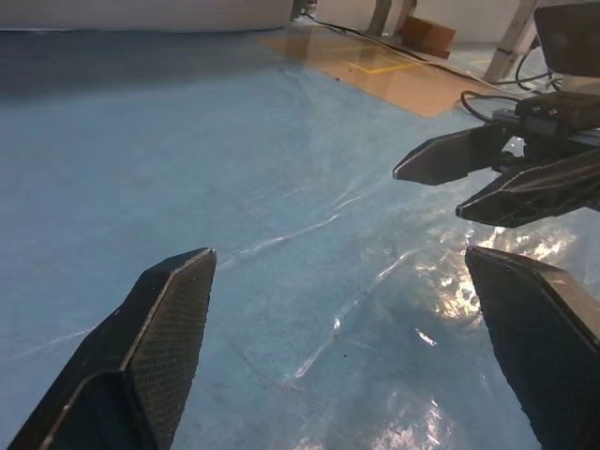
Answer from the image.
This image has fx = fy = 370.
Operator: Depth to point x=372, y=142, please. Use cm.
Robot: Somewhere near 39.8 centimeters.
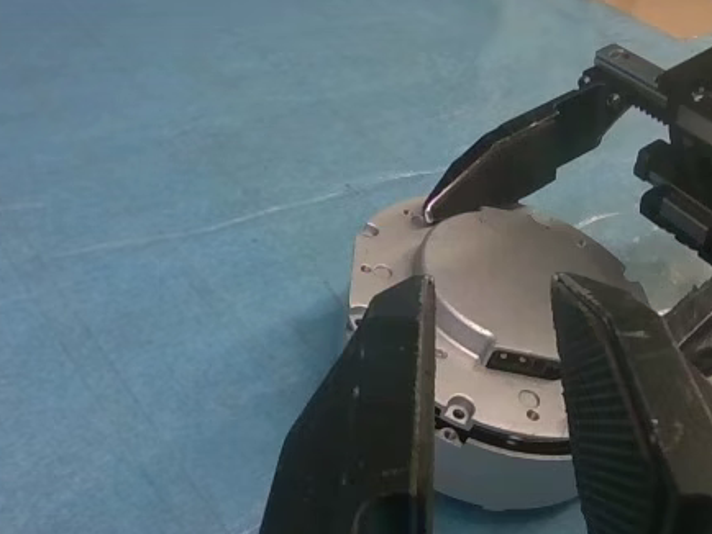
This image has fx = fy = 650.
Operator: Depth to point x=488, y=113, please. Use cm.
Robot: Somewhere near 34.6 centimeters.
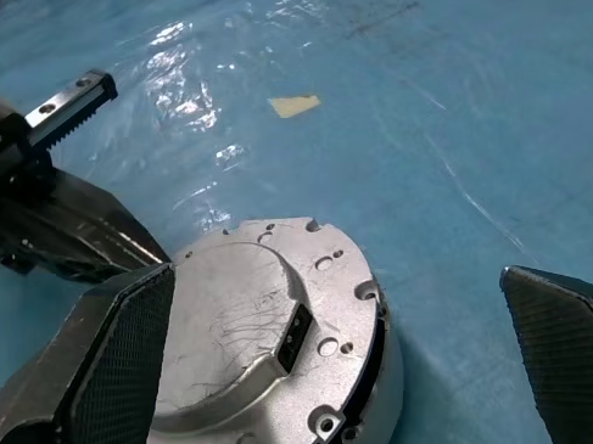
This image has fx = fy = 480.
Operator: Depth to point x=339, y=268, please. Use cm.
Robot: Somewhere near 13.6 centimeters.
